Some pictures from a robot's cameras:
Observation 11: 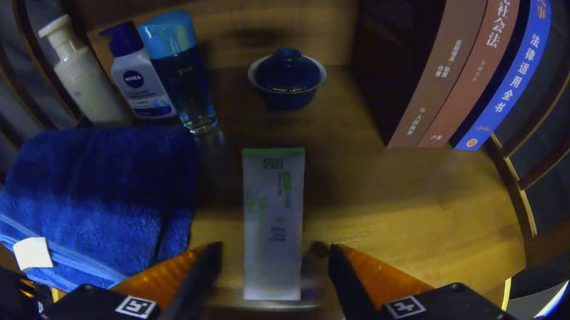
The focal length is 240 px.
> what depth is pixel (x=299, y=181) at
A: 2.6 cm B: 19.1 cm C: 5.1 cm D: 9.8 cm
B
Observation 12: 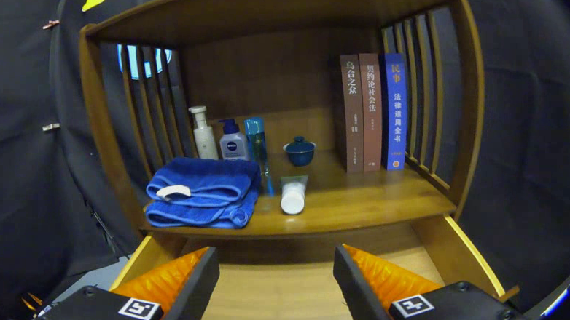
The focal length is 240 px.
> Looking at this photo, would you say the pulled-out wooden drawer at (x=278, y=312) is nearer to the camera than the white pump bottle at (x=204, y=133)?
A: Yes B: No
A
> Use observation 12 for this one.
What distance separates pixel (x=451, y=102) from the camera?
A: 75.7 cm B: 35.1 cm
A
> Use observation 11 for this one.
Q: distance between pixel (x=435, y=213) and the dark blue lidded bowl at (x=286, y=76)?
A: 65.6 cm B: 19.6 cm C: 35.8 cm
B
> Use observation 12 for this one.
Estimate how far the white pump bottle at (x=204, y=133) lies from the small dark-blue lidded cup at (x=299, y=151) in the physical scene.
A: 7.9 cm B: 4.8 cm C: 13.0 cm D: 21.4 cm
D
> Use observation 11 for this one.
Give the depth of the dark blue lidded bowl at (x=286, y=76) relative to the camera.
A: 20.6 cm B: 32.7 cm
A
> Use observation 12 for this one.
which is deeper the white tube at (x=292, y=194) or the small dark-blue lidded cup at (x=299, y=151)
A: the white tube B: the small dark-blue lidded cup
B
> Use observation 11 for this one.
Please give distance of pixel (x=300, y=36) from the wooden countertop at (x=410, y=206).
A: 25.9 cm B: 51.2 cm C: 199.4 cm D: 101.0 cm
A
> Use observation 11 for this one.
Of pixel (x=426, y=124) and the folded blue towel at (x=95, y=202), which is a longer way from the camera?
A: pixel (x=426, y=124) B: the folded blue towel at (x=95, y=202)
A
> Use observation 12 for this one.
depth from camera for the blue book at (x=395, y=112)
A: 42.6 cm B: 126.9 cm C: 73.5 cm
A
